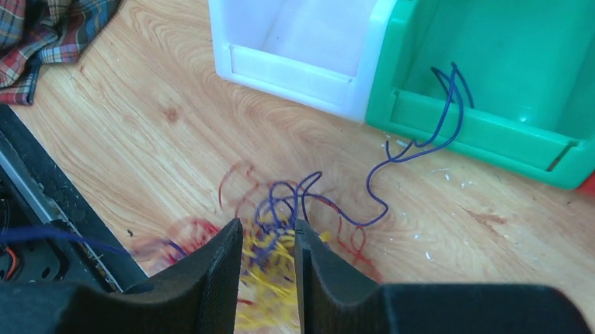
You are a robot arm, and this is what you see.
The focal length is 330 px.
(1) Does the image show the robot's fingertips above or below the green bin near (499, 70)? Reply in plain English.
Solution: In the image, the robot's fingertips are below the green bin near (499, 70).
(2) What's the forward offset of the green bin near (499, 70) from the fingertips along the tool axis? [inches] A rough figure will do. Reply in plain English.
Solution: The remaining forward travel before the fingers are even with the green bin near (499, 70) is 5 inches.
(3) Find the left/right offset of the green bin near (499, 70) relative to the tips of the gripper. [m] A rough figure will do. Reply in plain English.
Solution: Taken left-right from the claw, the green bin near (499, 70) is located 0.15 meters right.
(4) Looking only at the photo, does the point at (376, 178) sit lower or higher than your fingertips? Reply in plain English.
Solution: In the photo, the point at (376, 178) appears higher than the fingertips.
